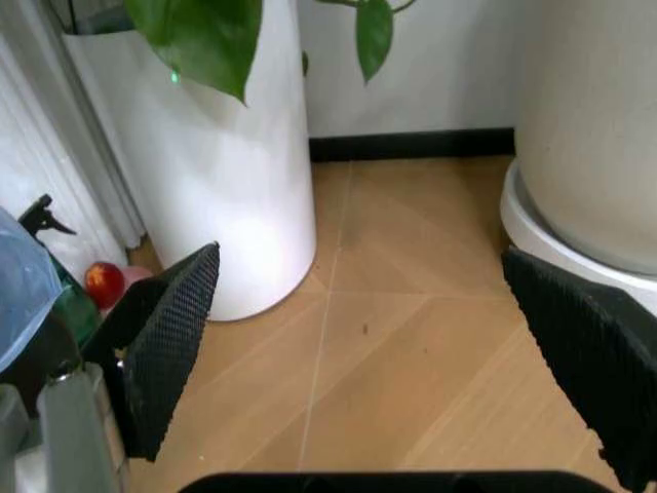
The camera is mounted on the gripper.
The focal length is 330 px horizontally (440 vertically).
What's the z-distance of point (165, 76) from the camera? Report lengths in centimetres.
46.2cm
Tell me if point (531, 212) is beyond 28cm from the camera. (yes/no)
yes
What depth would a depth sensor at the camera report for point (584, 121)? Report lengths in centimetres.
46.7cm
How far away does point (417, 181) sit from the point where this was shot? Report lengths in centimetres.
93.1cm
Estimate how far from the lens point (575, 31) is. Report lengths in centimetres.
45.0cm
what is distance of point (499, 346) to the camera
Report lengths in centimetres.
57.7cm
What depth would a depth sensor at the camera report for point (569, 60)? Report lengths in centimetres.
46.7cm
